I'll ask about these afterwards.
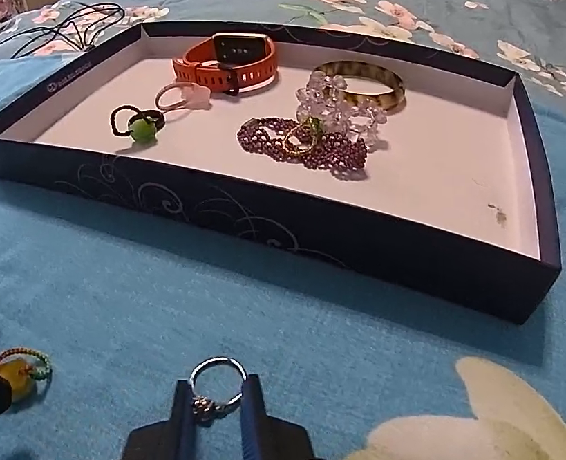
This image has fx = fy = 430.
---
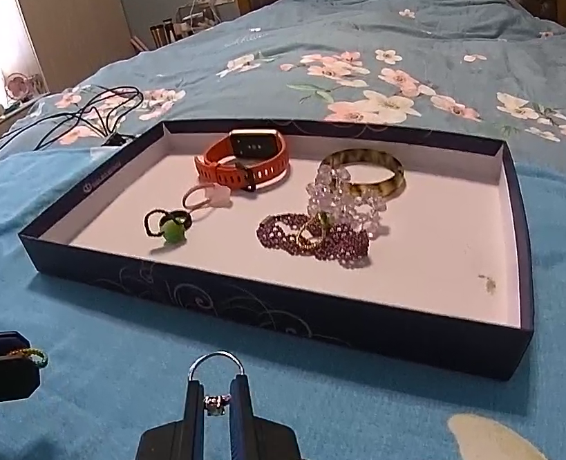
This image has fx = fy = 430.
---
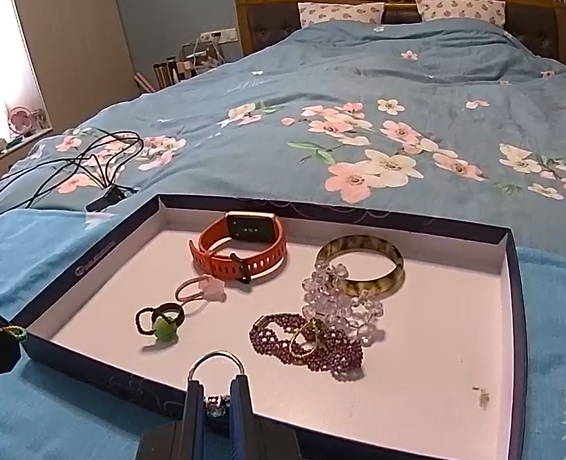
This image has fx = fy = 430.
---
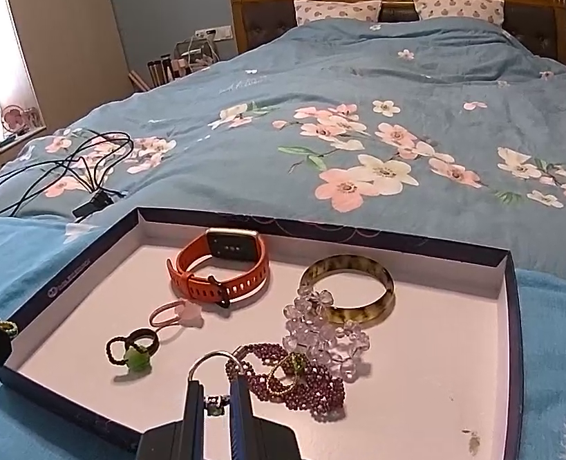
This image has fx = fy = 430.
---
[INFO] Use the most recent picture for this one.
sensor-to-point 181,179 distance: 0.588m
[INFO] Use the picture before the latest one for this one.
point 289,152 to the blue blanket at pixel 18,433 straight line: 0.506m
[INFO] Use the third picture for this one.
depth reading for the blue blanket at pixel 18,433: 0.189m
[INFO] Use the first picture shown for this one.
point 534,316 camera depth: 0.144m
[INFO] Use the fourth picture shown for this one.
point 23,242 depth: 0.394m
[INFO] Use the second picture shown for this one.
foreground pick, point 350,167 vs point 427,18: Point 350,167
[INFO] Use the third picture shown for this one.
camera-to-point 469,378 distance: 0.204m
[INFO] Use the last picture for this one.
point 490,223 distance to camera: 0.457m
